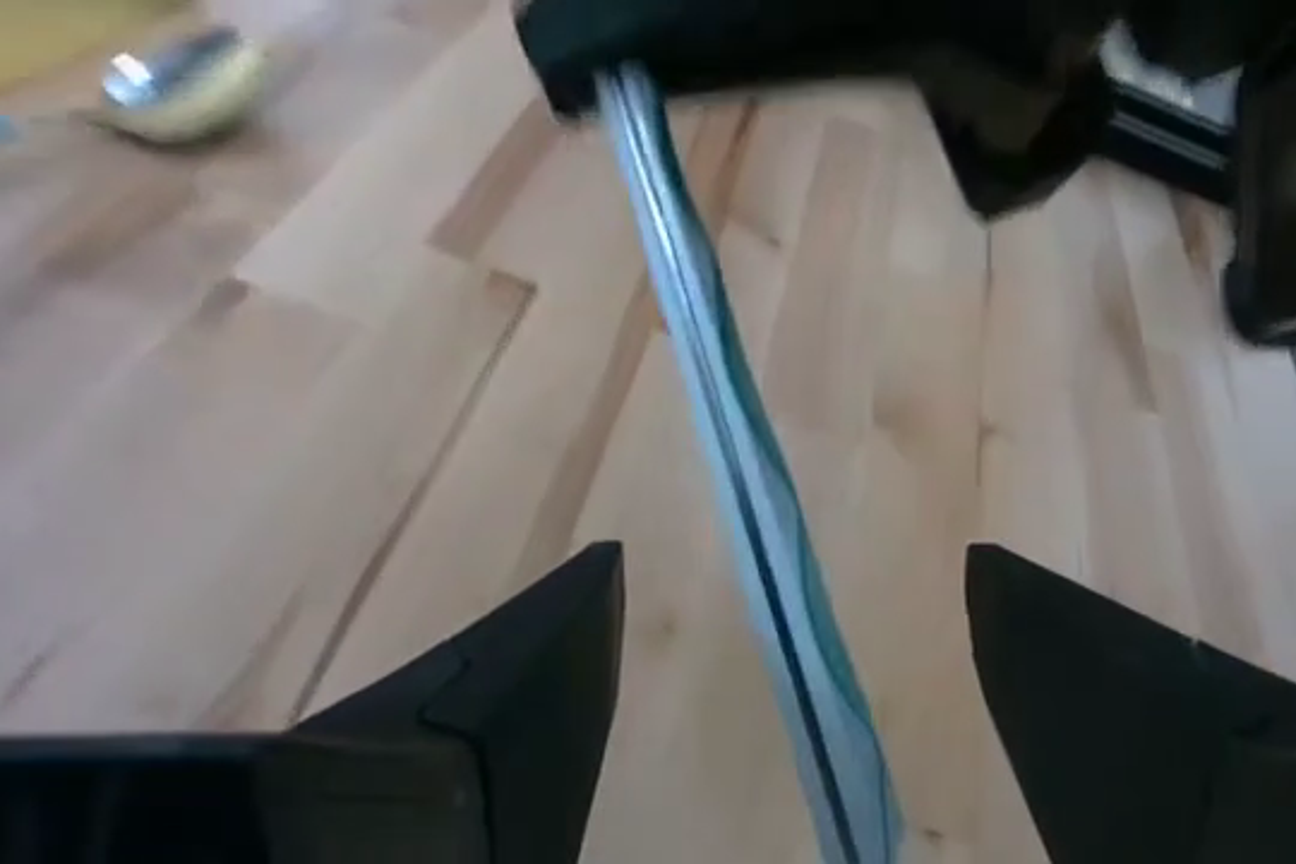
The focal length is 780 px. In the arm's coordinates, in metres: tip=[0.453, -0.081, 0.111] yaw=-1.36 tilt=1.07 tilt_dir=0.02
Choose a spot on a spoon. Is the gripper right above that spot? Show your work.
Spoon: at (178, 94)
Going straight down, the gripper lands at: (627, 788)
Gap right in the image: about -0.178 m
Gap up in the image: about 0.203 m
Image right, in the arm's axes = (cos(yaw), sin(yaw)) = (cos(-1.36), sin(-1.36)) = (0.209, -0.978)
Image up, in the arm's axes = (-sin(yaw), cos(yaw)) = (0.978, 0.209)
Move = gap right * image right + gap up * image up = -0.178 * (0.209, -0.978) + 0.203 * (0.978, 0.209) = (0.161, 0.217) m
Goal = tip + move = (0.453, -0.081) + (0.161, 0.217) = (0.614, 0.136) m
Distance to move = sqrt(0.161^2 + 0.217^2) = 0.270 m
Lined up (within 0.02 m)? 0.270 >= 0.02, so no
